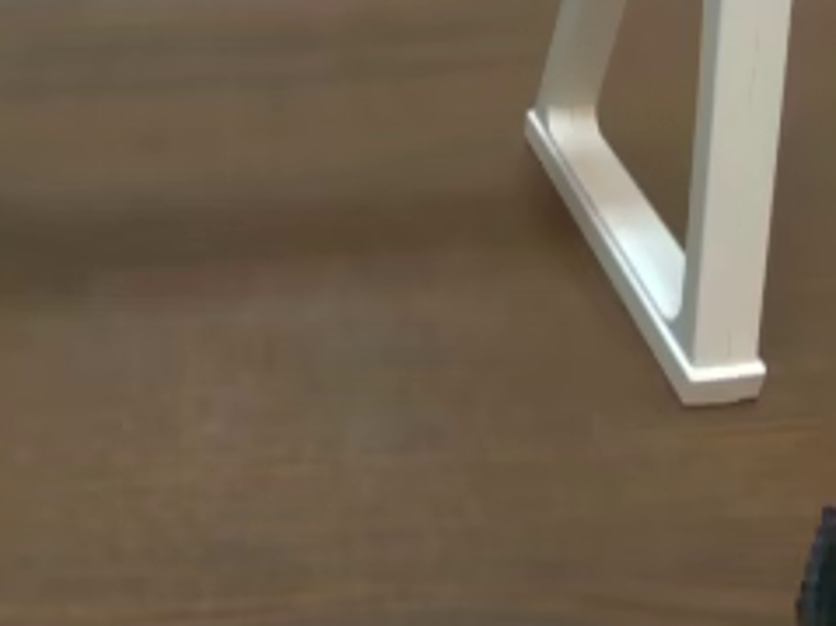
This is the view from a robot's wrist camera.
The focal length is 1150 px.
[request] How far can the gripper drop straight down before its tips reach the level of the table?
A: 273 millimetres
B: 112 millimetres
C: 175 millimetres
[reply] C
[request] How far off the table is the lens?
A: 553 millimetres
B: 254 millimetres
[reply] B
